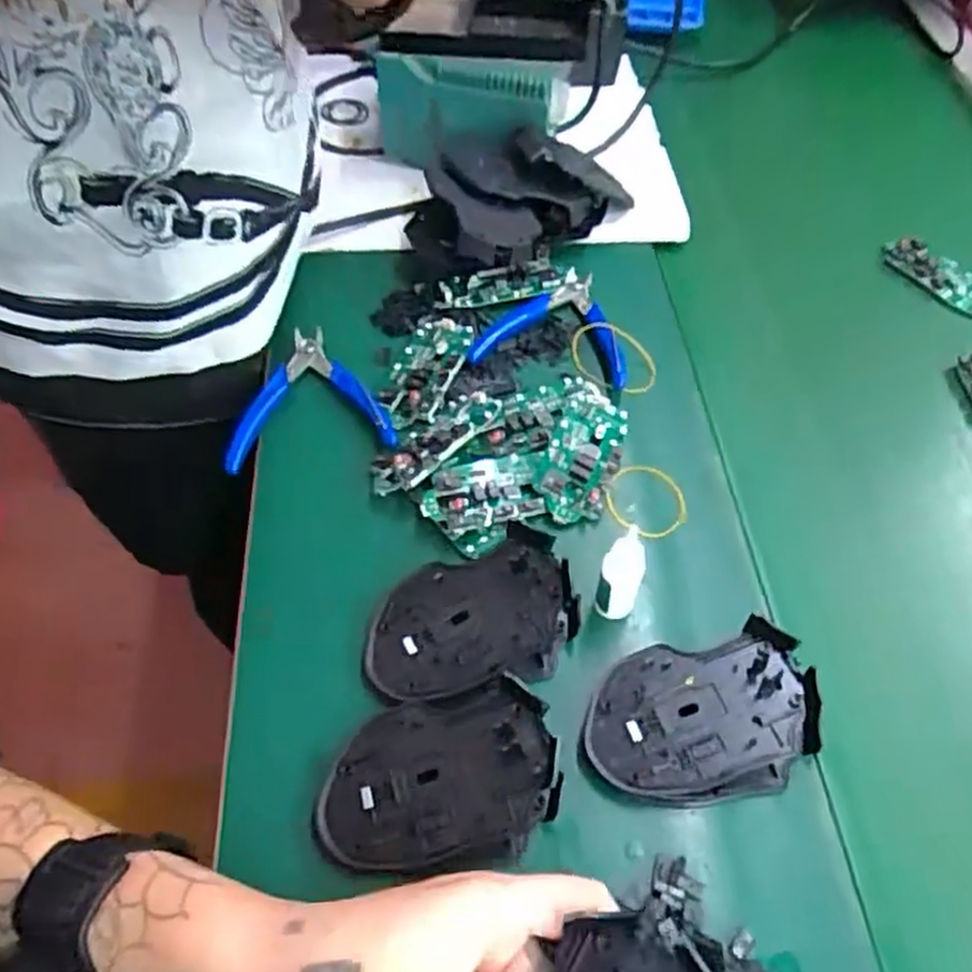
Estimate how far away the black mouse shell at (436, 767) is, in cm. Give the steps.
Edge pixels: (320, 788), (561, 788)
Actual size parallel to the image plane ≈ 11.4 cm
Size in the image = 561 - 320 = 241 px
Focal length ≈ 790 px
Distance from the camera = focal length × actual size / size in the image = 790 × 11.4 / 241 = 37.4 cm
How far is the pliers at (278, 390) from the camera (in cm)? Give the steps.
Edge pixels: (230, 438), (397, 437)
Actual size parallel to the image plane ≈ 11.1 cm
Size in the image = √((397 - 230)² + (438 - 437)²) = 167 px
Distance from the camera = focal length × actual size / size in the image = 790 × 11.1 / 167 = 52.5 cm
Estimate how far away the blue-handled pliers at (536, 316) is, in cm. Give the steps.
Edge pixels: (467, 357), (623, 358)
Actual size parallel to the image plane ≈ 11.4 cm
Size in the image = √((623 - 467)² + (358 - 357)²) = 156 px
Distance from the camera = focal length × actual size / size in the image = 790 × 11.4 / 156 = 57.7 cm
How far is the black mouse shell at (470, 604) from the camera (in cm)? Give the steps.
Edge pixels: (363, 675), (572, 585)
Actual size parallel to the image plane ≈ 12.1 cm
Size in the image = √((572 - 363)² + (675 - 585)²) = 228 px
Distance from the camera = focal length × actual size / size in the image = 790 × 12.1 / 228 = 41.9 cm
